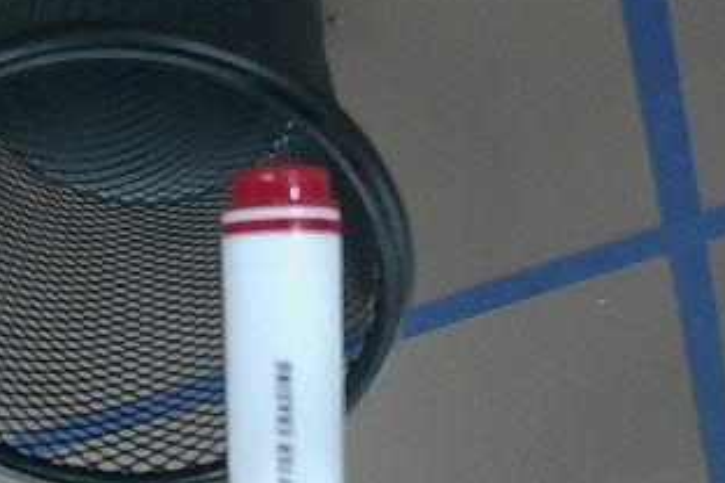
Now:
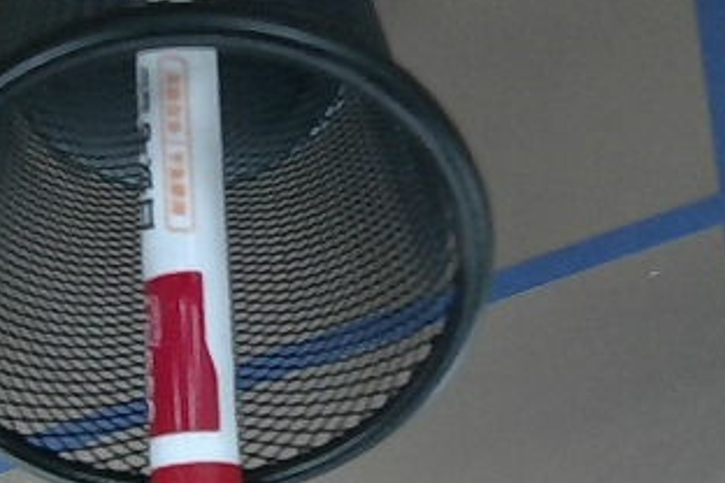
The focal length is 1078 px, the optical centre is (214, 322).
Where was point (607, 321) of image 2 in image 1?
[557, 347]
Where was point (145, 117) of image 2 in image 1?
moved
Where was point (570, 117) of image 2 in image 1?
[515, 147]
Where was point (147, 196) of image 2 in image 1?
moved
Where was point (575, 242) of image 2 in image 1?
[523, 269]
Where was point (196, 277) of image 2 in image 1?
moved
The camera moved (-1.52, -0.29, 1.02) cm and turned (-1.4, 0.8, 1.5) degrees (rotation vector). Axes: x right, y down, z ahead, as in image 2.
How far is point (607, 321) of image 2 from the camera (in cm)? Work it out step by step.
Same point in image 1: (557, 347)
Lens distortion: small
Corrected for the turn = (557, 347) rotated by (1.4, -0.8, -1.5) degrees = (541, 312)
Shift in x = 541 − 607 = -66 px
Pixels from centre = 541 − 214 = 327 px
Depth = (focal length × move right − pixels from centre × move ahead) ÷ shift = (1078 × (-1.52) − 327 × 1.02) ÷ (-66) = (-1638.56 − 333.54) ÷ (-66) = -1972.1 ÷ (-66) = 29.9 cm
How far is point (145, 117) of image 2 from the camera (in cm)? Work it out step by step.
Same point in image 1: it moved, so can't triangulate
Estimated depth ≈ 19.1 cm
